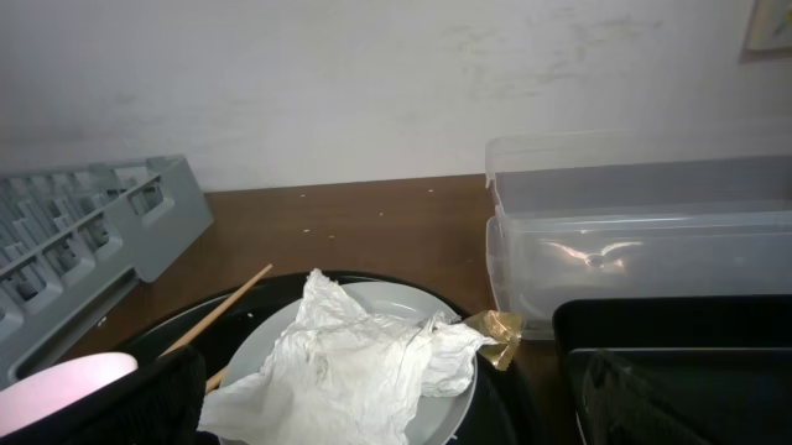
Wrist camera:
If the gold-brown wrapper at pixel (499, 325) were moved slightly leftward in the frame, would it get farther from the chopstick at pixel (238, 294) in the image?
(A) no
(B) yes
(A)
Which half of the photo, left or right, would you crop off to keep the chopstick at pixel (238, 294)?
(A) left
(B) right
(B)
